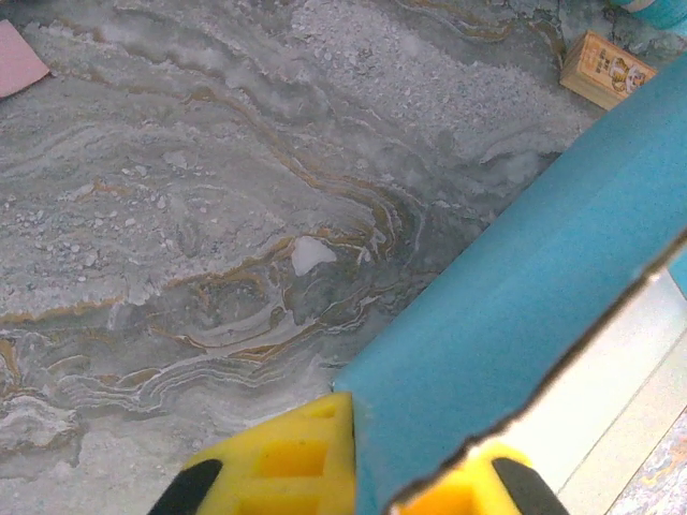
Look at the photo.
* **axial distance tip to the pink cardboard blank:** 123 mm
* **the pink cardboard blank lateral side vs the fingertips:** Left
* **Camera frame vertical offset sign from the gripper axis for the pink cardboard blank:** Up
